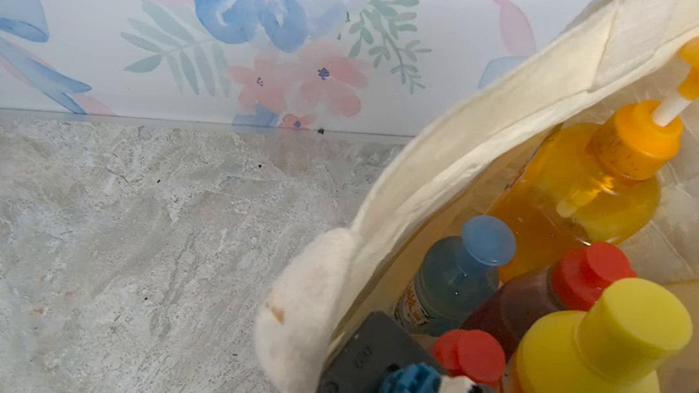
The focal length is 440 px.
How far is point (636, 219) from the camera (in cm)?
25.5
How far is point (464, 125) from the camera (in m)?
0.15
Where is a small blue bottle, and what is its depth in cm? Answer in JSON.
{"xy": [452, 286], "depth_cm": 27.6}
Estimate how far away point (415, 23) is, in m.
0.42
